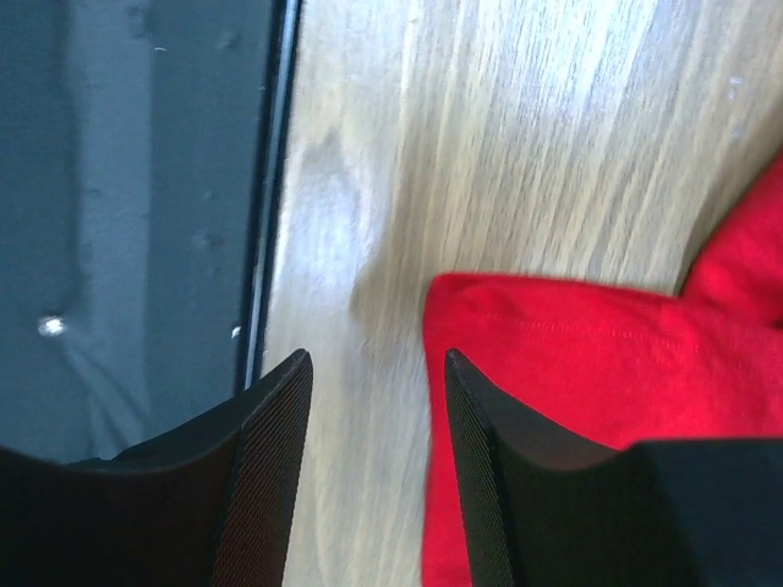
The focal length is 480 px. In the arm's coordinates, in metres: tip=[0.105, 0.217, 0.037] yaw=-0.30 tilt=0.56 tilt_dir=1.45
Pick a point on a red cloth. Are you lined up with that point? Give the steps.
Red cloth: pixel (624, 366)
Going straight down, the gripper lands at: (387, 323)
Offset right in the image ≈ 0.084 m
Offset up in the image ≈ -0.013 m
Image right, in the arm's axes = (cos(yaw), sin(yaw)) = (cos(-0.30), sin(-0.30)) = (0.955, -0.296)
Image up, in the arm's axes = (-sin(yaw), cos(yaw)) = (0.296, 0.955)
Move = offset right · image right + offset up · image up = 0.084 · (0.955, -0.296) + (-0.013) · (0.296, 0.955) = (0.076, -0.037) m
Target = tip + move = (0.105, 0.217) + (0.076, -0.037) = (0.181, 0.180) m
Length of the move = √(0.076² + (-0.037)²) = 0.085 m
Lined up (within 0.02 m)? 0.085 ≥ 0.02, so no
